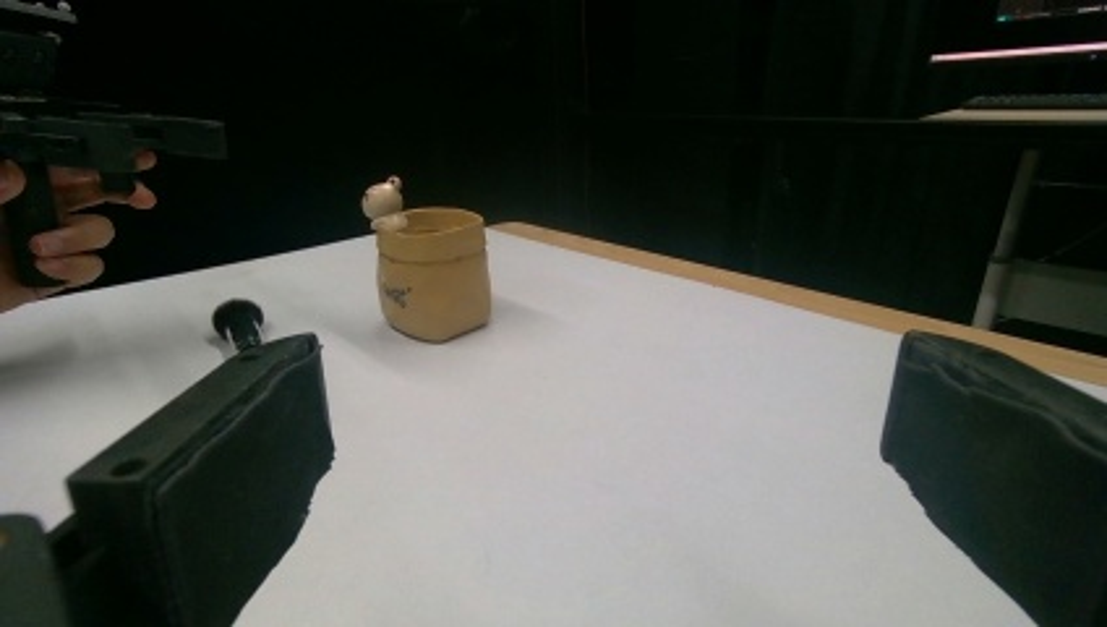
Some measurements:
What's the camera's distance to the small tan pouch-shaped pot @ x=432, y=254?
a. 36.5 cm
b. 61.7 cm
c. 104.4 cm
a
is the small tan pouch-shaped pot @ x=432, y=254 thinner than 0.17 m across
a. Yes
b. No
a
